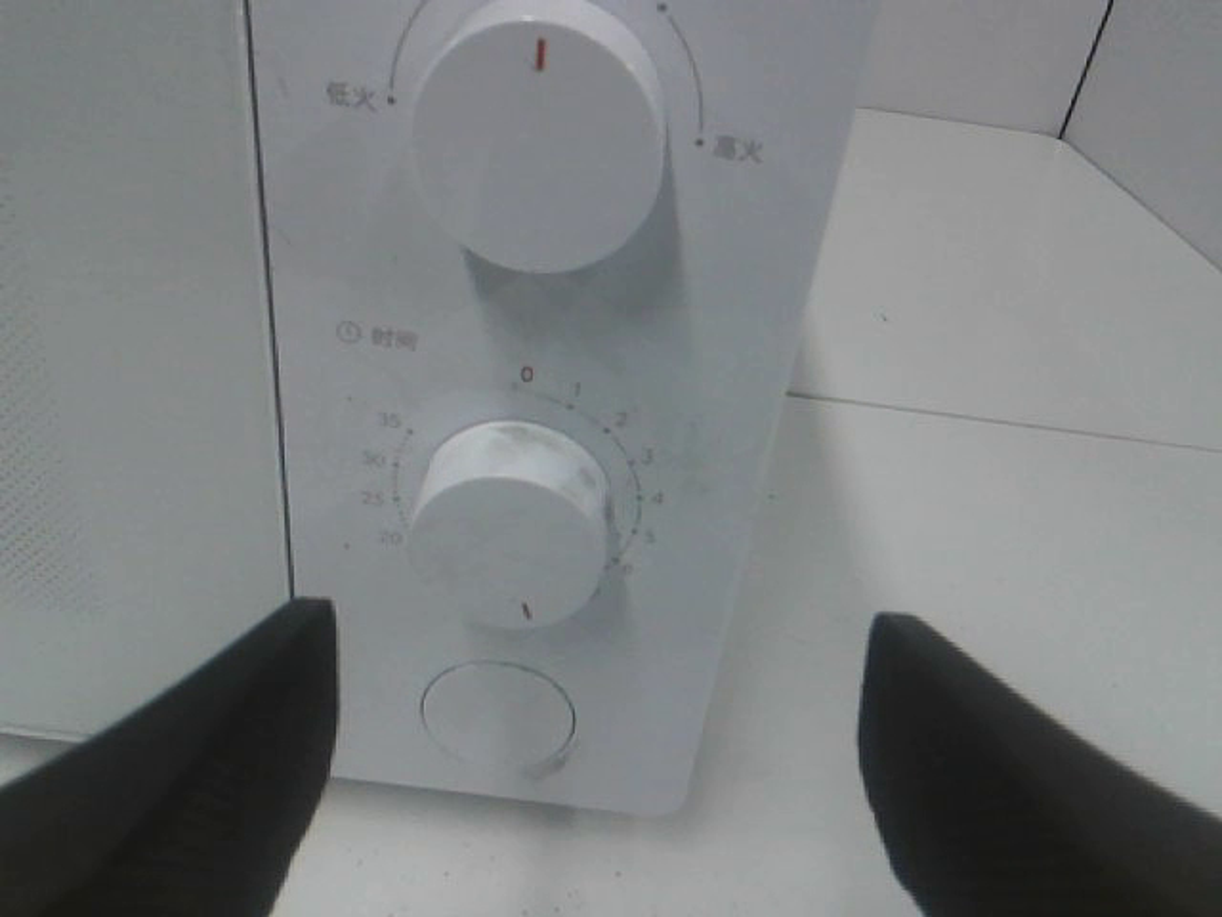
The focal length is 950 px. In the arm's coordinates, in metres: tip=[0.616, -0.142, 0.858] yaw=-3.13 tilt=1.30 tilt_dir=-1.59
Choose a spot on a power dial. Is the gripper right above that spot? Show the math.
Power dial: pixel (539, 132)
Where the gripper would land: below the image
Error right in the image ≈ -0.016 m
Error up in the image ≈ 0.057 m
Image right, in the arm's axes = (cos(yaw), sin(yaw)) = (cos(-3.13), sin(-3.13)) = (-1.000, -0.012)
Image up, in the arm's axes = (-sin(yaw), cos(yaw)) = (0.012, -1.000)
Move = error right · image right + error up · image up = -0.016 · (-1.000, -0.012) + 0.057 · (0.012, -1.000) = (0.017, -0.057) m
New position = tip + move = (0.616, -0.142) + (0.017, -0.057) = (0.633, -0.199) m
Distance to move = √(0.017² + (-0.057)²) = 0.059 m
Lined up (within 0.02 m)? 0.059 ≥ 0.02, so no
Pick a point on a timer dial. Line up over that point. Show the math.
Timer dial: pixel (512, 528)
Where the gripper would land: below the image
Error right in the image ≈ -0.014 m
Error up in the image ≈ 0.049 m
Image right, in the arm's axes = (cos(yaw), sin(yaw)) = (cos(-3.13), sin(-3.13)) = (-1.000, -0.012)
Image up, in the arm's axes = (-sin(yaw), cos(yaw)) = (0.012, -1.000)
Move = error right · image right + error up · image up = -0.014 · (-1.000, -0.012) + 0.049 · (0.012, -1.000) = (0.015, -0.049) m
New position = tip + move = (0.616, -0.142) + (0.015, -0.049) = (0.631, -0.191) m
Distance to move = √(0.015² + (-0.049)²) = 0.051 m
Lined up to begin with (within 0.02 m)? 0.051 ≥ 0.02, so no
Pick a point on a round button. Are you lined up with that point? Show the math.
Round button: pixel (497, 717)
Where the gripper would land: below the image
Error right in the image ≈ -0.013 m
Error up in the image ≈ 0.059 m
Image right, in the arm's axes = (cos(yaw), sin(yaw)) = (cos(-3.13), sin(-3.13)) = (-1.000, -0.012)
Image up, in the arm's axes = (-sin(yaw), cos(yaw)) = (0.012, -1.000)
Move = error right · image right + error up · image up = -0.013 · (-1.000, -0.012) + 0.059 · (0.012, -1.000) = (0.014, -0.059) m
New position = tip + move = (0.616, -0.142) + (0.014, -0.059) = (0.630, -0.201) m
Distance to move = √(0.014² + (-0.059)²) = 0.061 m
Lined up (within 0.02 m)? 0.061 ≥ 0.02, so no
